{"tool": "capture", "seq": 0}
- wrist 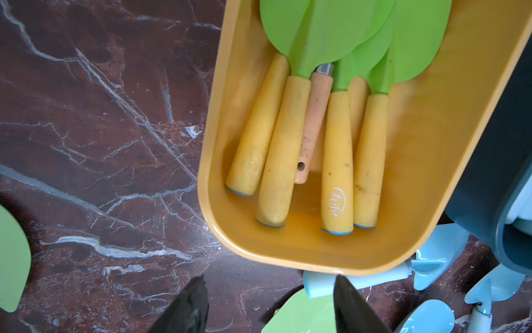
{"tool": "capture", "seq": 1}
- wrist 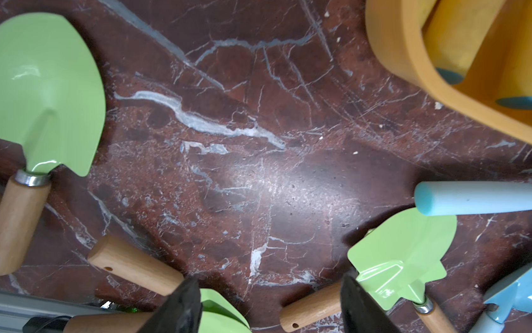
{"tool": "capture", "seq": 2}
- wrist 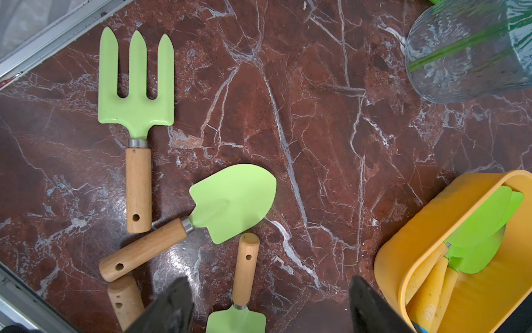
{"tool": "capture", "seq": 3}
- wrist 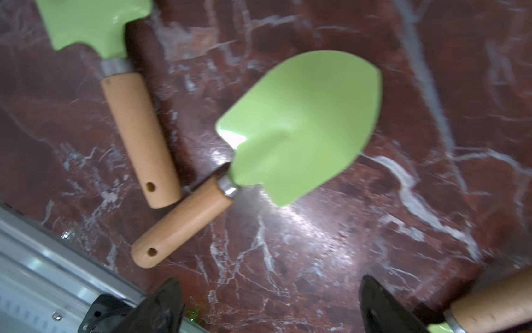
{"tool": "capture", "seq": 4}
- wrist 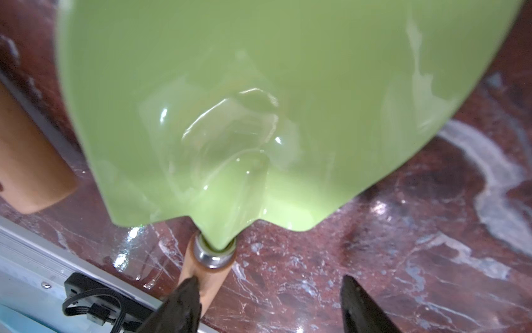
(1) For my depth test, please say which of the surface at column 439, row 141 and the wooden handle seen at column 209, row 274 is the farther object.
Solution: wooden handle seen at column 209, row 274
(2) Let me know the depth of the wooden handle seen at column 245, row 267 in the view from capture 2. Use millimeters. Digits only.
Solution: 247
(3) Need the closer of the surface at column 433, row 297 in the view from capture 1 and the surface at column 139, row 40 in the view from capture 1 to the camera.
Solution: surface at column 139, row 40 in the view from capture 1
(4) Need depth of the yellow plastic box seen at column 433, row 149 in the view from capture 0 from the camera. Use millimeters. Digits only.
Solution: 157
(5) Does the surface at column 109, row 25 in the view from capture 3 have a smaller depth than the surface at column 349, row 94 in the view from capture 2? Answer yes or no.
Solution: yes
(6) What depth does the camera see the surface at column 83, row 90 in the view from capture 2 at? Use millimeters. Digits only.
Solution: 217
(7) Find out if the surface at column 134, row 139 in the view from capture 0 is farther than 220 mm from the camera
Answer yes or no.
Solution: no
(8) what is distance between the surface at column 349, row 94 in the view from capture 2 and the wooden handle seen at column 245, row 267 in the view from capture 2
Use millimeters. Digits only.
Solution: 240
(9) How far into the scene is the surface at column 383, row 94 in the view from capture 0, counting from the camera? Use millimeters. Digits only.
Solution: 171
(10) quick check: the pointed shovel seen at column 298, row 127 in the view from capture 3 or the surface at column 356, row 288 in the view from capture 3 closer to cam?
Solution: pointed shovel seen at column 298, row 127 in the view from capture 3
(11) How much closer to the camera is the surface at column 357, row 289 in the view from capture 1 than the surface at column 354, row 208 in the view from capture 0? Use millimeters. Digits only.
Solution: 90
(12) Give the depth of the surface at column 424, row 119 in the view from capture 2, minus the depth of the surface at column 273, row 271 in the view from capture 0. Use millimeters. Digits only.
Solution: 81
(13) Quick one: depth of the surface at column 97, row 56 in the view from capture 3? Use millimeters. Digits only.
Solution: 141
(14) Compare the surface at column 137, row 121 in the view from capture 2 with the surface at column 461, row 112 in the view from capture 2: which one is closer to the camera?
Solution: surface at column 137, row 121 in the view from capture 2
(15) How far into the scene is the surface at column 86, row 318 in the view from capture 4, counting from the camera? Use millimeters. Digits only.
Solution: 200
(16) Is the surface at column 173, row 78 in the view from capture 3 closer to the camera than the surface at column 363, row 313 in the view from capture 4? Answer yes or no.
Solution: no
